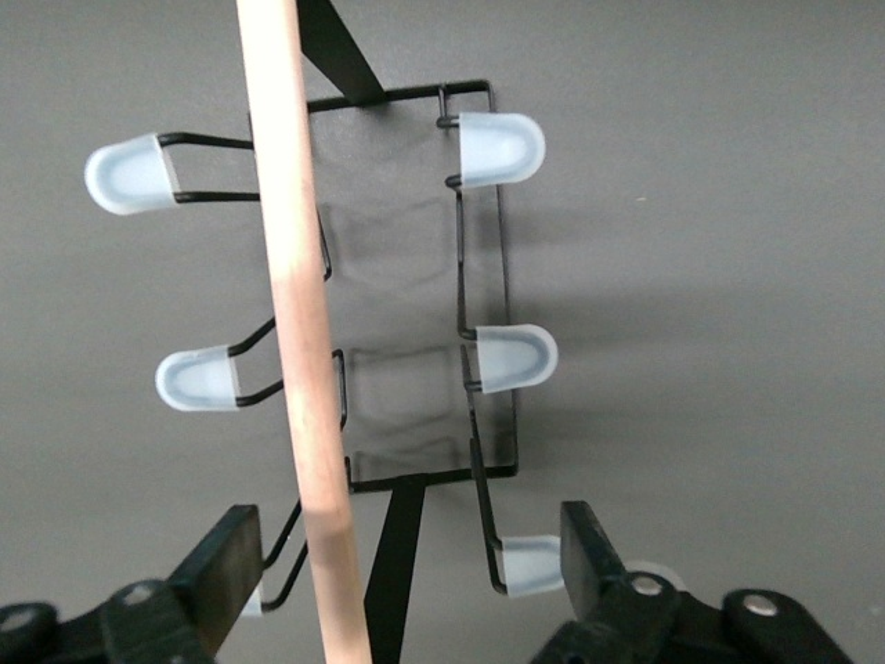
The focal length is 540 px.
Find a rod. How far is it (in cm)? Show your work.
Location: (297, 277)
Edge pixels: (277, 334), (328, 329)
Span in the image = sqrt((328 - 277)^2 + (334 - 329)^2) = 51 px
Real span ≈ 1.3 cm
Depth = focal length * real span / span in the image = 540 * 1.3 / 51 = 13.8 cm
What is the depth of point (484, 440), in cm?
33.4
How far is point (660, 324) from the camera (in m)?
0.32
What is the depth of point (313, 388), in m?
0.14
